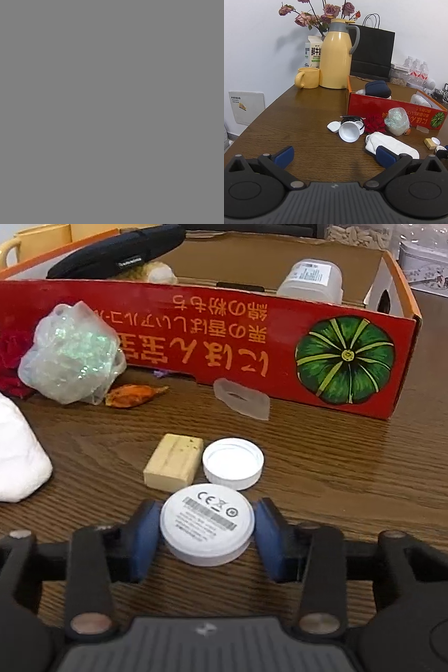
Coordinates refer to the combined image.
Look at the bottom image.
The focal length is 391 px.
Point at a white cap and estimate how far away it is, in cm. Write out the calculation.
Position in the image: (234, 463)
Opposite edges: (203, 453), (262, 471)
Size in the image = √((262 − 203)² + (471 − 453)²) = 62 px
Real size ≈ 3.1 cm
Depth = focal length × real size ÷ size in the image = 391 × 3.1 ÷ 62 = 19.6 cm
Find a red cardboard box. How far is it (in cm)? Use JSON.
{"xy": [259, 354], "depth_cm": 23.5}
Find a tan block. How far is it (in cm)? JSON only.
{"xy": [174, 462], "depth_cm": 18.9}
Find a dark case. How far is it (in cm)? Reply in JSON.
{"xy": [123, 250], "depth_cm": 28.2}
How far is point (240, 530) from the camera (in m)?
0.157
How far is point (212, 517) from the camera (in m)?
0.162
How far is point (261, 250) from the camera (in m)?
0.409
